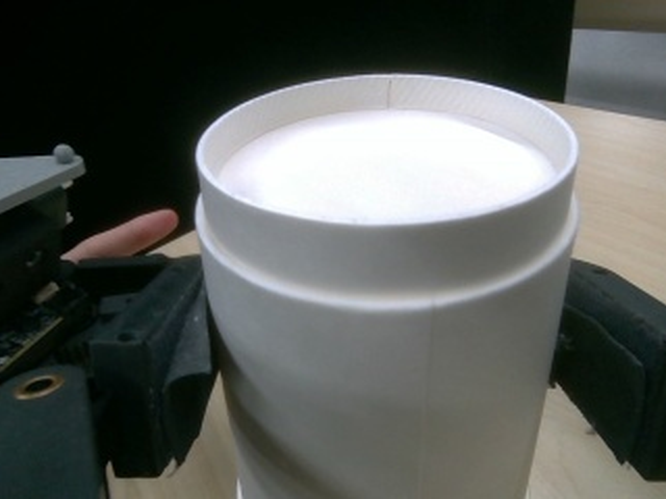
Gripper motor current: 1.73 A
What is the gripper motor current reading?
1.73 A
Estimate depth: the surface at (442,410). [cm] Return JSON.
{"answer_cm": 6.5}
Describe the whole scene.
A white cylindrical container with a raised rim stands upright between two dark gripper jaws. Behind it are a light wooden surface and a black area, and part of a person's finger or thumb shows on the left.
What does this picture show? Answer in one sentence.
It shows a close view of a white cylinder between the black jaws of a gripper, with a pale wood surface behind.
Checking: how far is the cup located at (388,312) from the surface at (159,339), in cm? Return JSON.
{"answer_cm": 3.5}
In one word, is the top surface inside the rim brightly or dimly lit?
Brightly
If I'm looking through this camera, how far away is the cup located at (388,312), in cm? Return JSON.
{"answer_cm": 5.6}
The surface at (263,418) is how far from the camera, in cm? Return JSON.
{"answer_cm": 7.3}
